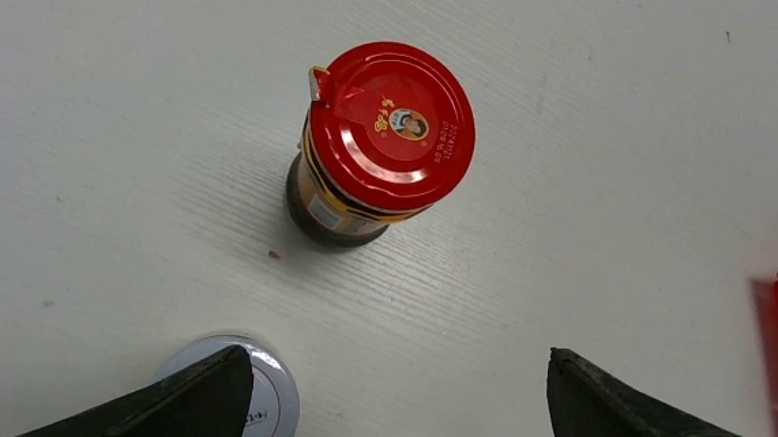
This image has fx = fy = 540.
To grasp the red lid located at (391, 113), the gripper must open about six centimetres.
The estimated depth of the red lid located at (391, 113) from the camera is twenty centimetres.
